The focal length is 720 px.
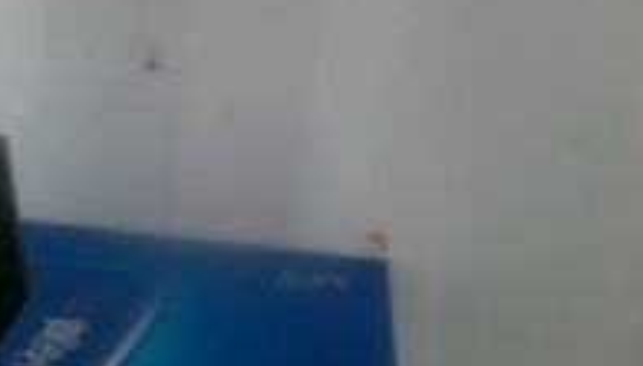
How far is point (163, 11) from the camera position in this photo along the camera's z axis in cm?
31.7

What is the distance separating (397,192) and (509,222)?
55 millimetres

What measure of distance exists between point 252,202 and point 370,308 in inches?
3.16

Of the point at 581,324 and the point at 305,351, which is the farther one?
the point at 581,324

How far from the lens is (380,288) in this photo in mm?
322

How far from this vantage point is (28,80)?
330mm

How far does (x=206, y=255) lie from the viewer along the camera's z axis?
0.34m

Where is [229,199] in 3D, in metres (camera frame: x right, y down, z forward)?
(-0.045, 0.008, 0.345)

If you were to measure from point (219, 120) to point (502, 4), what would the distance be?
0.451 feet

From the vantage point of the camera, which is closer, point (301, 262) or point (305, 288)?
point (305, 288)

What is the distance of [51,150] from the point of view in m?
0.34

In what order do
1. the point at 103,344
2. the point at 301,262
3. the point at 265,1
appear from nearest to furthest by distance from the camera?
the point at 103,344
the point at 265,1
the point at 301,262

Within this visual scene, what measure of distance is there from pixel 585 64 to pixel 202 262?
0.635ft

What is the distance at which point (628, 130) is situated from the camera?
1.070 feet

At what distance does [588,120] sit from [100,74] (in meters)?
0.22

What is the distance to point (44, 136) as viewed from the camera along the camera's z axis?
33.9 cm

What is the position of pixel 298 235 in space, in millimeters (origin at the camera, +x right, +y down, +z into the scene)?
(-12, 25, 350)

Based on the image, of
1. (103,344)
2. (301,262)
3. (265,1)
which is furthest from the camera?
(301,262)

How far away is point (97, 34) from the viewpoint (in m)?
0.32

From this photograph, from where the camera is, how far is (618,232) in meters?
0.34

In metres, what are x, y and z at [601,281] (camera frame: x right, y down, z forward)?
(0.134, 0.047, 0.351)

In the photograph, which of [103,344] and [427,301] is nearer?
[103,344]

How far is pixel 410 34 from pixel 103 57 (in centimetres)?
14.0
